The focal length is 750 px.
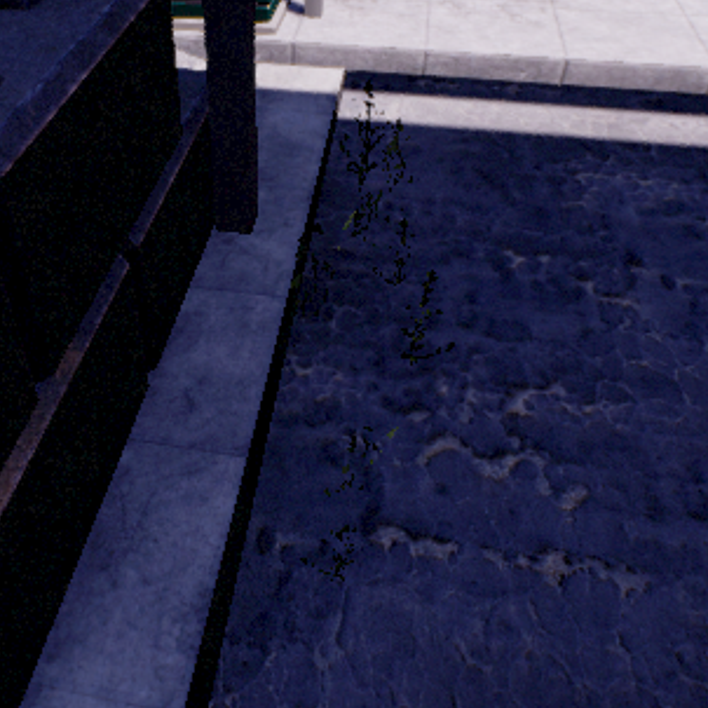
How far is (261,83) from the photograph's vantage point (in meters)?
6.83

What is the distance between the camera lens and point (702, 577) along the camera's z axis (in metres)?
4.29

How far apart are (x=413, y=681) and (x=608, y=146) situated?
16.5 ft

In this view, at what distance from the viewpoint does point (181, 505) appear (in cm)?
359

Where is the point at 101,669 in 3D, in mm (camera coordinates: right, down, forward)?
(-1040, 1275, 3021)

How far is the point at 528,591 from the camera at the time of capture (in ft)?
13.6

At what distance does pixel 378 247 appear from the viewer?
5.85 metres

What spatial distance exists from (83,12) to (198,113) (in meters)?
1.56

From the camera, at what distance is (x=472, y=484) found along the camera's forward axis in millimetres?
4531

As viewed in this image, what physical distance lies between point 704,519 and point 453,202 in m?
2.98

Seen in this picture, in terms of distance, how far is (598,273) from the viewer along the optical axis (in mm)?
5812

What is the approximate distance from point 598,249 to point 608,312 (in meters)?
0.68

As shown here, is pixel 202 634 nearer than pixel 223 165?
Yes

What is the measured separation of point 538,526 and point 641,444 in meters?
0.91

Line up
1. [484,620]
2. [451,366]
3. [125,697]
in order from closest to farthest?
[125,697] → [484,620] → [451,366]

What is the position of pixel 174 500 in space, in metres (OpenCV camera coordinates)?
(-0.89, 0.70, 3.60)

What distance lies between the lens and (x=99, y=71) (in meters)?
2.76

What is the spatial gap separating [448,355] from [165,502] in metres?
2.31

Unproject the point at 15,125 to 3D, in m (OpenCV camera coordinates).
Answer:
(-1.10, -0.74, 2.26)

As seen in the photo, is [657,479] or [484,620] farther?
[657,479]

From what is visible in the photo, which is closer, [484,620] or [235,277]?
[484,620]

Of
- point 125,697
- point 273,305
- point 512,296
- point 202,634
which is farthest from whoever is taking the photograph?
point 512,296

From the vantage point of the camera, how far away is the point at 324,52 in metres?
7.03
